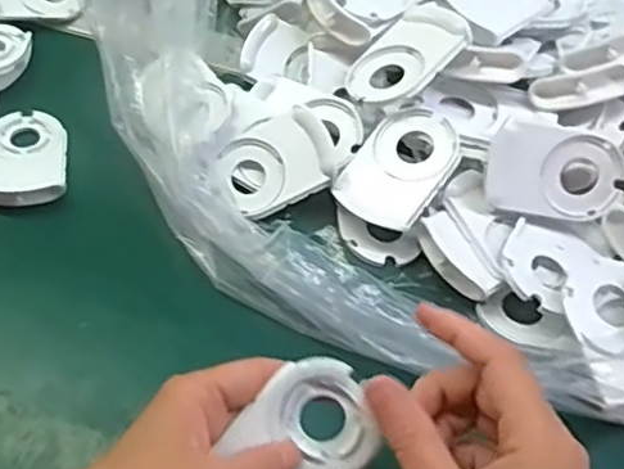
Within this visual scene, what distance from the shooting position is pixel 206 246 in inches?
18.36

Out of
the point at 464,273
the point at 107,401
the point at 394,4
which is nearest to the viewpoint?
the point at 107,401

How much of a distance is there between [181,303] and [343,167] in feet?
0.46

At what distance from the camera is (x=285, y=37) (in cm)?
56.4

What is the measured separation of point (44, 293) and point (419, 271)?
23.5 centimetres

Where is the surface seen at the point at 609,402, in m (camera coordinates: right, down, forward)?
(0.152, 0.087, 0.437)

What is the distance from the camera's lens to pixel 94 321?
42.9 centimetres

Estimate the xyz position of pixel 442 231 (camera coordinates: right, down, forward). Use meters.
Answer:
(0.077, -0.003, 0.480)

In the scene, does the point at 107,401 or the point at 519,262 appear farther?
the point at 519,262

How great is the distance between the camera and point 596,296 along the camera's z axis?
46.4 centimetres

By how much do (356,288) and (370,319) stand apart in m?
0.02

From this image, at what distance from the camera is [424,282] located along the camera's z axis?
48.8 centimetres

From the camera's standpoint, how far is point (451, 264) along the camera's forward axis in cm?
46.9

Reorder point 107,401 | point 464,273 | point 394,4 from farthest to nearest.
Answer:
point 394,4, point 464,273, point 107,401

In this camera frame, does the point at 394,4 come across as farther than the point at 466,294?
Yes

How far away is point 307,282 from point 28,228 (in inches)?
7.42

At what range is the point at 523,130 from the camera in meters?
0.47

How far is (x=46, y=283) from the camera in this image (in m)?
0.43

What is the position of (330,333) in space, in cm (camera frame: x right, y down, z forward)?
(0.9, 5.7, 45.2)

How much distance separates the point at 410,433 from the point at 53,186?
272 millimetres

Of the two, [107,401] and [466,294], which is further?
[466,294]

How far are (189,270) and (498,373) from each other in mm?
204

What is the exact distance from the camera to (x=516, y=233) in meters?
0.49
